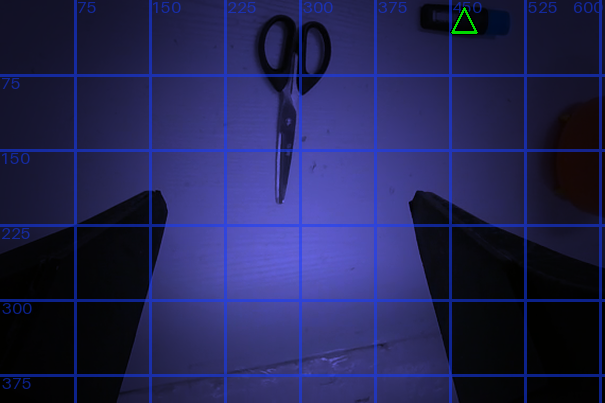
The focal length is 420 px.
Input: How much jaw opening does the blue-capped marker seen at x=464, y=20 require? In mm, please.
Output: 26
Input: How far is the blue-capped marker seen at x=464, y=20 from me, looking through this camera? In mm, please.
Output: 405
